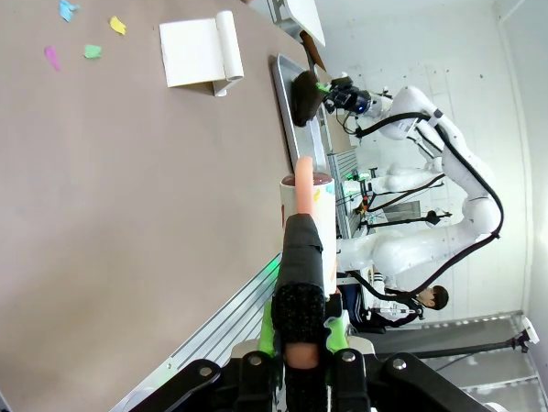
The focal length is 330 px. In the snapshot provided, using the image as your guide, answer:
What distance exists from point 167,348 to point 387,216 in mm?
2887

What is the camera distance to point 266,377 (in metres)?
0.090

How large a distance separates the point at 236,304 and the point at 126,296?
23.5 cm

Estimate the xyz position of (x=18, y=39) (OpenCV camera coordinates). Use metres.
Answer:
(-0.244, -0.160, 0.221)

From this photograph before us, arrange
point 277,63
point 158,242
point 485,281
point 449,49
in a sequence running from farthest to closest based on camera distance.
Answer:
point 485,281, point 449,49, point 277,63, point 158,242

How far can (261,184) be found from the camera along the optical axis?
0.680m

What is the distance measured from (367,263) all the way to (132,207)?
0.876m

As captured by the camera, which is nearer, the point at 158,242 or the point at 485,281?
the point at 158,242

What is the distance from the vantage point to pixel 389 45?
11.554ft

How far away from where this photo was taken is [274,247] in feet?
2.287

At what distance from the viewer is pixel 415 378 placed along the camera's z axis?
83 millimetres

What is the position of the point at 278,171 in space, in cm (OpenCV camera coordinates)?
(1.0, -8.1, 77.1)

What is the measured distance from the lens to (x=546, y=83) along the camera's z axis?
2.323 meters

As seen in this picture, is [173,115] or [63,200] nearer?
[63,200]

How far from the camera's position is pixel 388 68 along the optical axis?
3600 mm

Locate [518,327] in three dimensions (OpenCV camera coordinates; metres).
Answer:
(3.094, 1.519, 3.208)

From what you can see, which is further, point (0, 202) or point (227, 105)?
point (227, 105)

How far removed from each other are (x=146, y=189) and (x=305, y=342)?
32.2 centimetres

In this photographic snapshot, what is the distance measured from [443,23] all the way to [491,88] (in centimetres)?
95.5

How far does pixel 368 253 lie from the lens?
1063 mm

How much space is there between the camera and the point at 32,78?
0.241 metres

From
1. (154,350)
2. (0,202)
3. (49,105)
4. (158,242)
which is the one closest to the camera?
(0,202)

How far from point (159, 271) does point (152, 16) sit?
1.171 ft
